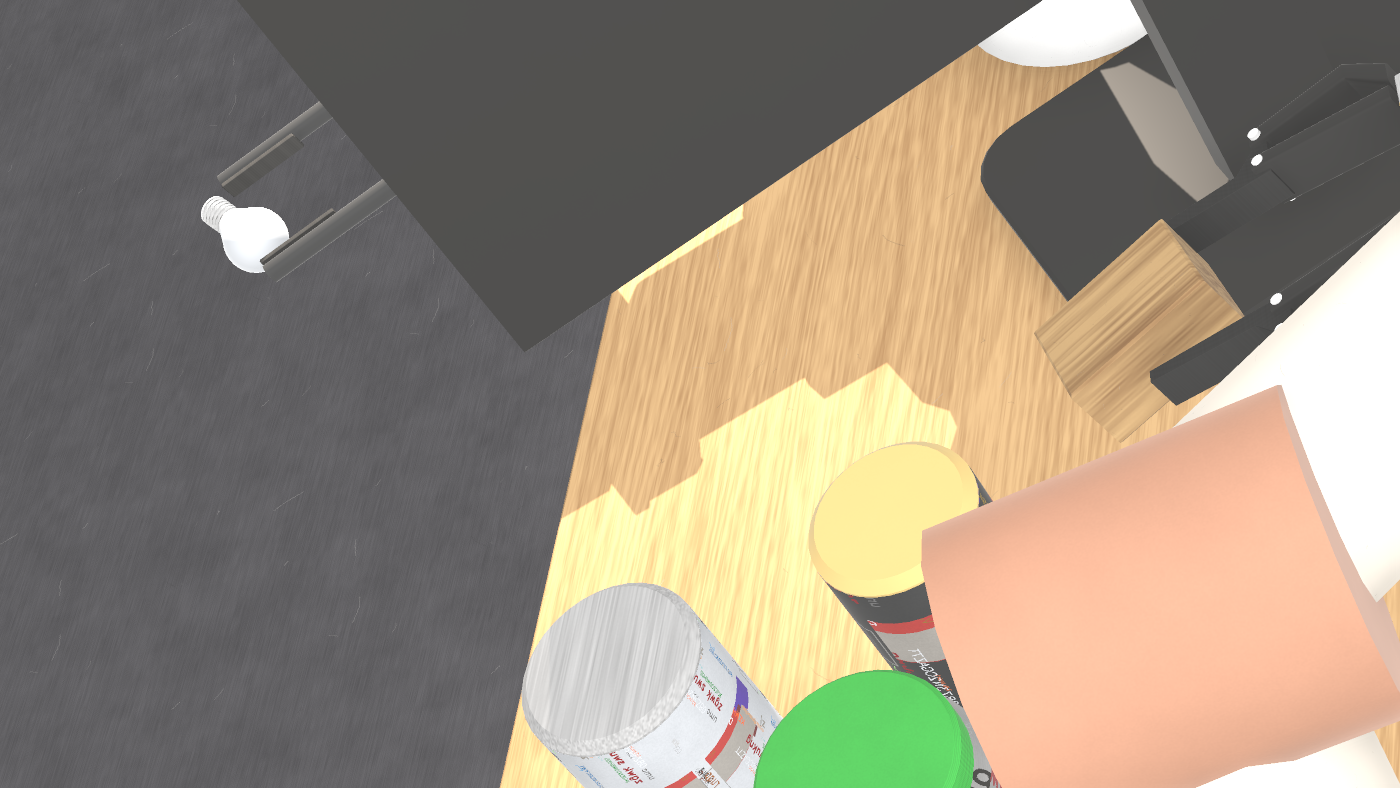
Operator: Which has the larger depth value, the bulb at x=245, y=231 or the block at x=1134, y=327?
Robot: The bulb
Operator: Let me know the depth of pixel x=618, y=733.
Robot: 114.5 cm
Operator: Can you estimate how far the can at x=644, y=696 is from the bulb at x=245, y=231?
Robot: 35.4 cm
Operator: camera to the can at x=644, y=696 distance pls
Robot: 114.9 cm
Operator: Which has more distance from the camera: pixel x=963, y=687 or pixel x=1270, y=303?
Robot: Pixel x=1270, y=303
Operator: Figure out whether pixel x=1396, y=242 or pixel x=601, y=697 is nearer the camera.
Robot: Pixel x=1396, y=242
